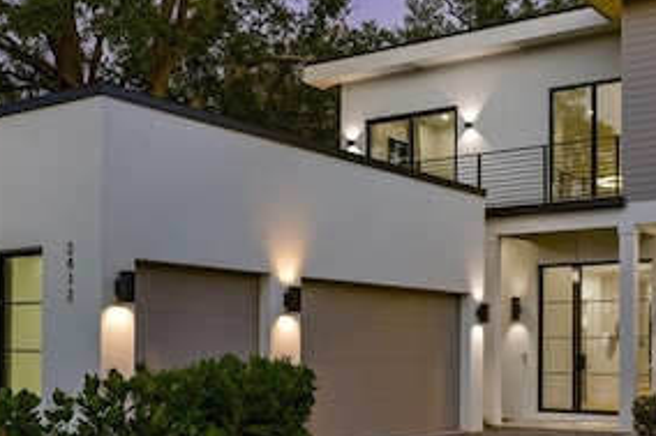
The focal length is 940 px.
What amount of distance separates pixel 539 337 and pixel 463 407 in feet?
7.58

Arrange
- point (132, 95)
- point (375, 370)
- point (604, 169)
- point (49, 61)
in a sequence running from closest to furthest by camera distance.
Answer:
point (132, 95) < point (375, 370) < point (604, 169) < point (49, 61)

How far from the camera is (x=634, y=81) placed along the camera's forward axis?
13.8 metres

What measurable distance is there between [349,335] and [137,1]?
7.46 meters

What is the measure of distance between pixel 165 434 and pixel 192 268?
4.97 meters

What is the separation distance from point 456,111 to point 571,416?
5.48 meters

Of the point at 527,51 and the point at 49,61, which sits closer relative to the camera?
the point at 527,51

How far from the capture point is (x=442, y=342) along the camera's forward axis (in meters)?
13.6

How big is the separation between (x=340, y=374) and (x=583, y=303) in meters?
5.29

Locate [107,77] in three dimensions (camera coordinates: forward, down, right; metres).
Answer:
(20.18, -2.94, -4.65)

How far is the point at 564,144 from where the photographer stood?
15.3 m

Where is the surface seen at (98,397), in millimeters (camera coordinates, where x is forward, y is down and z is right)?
(4657, 903, -1148)

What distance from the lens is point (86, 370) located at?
8436 millimetres

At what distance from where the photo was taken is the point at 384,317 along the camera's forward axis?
40.9 ft

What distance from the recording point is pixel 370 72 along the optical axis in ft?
55.7

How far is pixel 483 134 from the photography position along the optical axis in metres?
15.9

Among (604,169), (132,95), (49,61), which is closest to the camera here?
(132,95)

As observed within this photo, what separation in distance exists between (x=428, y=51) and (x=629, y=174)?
421 centimetres

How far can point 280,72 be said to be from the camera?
2031 cm

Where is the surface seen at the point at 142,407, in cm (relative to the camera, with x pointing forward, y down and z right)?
(484, 99, -97)

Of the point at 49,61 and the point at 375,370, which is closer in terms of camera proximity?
the point at 375,370

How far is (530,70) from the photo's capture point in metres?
15.6

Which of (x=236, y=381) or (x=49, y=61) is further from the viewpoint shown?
(x=49, y=61)
